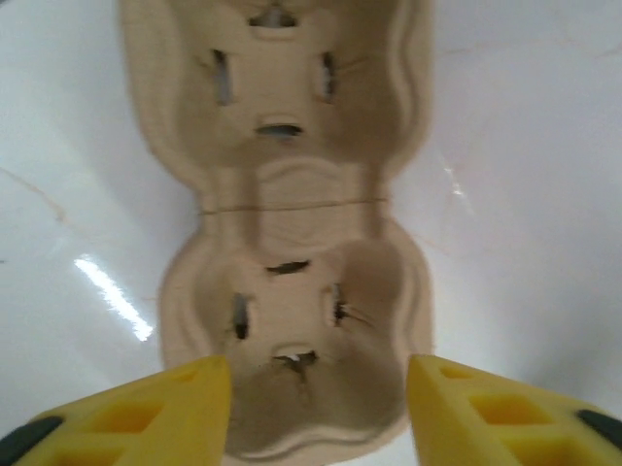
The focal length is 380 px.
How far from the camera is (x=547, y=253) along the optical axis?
234 mm

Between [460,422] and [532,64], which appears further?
[532,64]

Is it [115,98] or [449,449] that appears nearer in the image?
[449,449]

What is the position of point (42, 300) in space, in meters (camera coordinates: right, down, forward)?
(-0.128, 0.032, 0.179)

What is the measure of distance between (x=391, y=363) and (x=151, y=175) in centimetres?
13.8

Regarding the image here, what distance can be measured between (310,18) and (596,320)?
0.257 metres

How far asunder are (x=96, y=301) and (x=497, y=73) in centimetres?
24.2

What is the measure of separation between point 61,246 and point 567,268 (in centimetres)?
28.6

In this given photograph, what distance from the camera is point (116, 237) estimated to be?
0.597 ft

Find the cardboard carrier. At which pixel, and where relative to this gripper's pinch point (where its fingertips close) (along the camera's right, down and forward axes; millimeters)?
(293,223), offset (-8, -38, 45)

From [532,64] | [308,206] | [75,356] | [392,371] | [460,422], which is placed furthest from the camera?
[532,64]

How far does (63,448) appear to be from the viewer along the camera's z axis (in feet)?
0.188

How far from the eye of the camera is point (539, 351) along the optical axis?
24.4 centimetres

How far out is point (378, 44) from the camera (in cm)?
14.5

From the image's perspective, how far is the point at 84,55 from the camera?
16.8cm

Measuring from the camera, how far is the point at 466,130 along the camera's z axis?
0.692ft

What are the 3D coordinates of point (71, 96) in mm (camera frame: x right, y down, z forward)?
(-107, -61, 169)

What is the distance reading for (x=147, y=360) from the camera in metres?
0.194
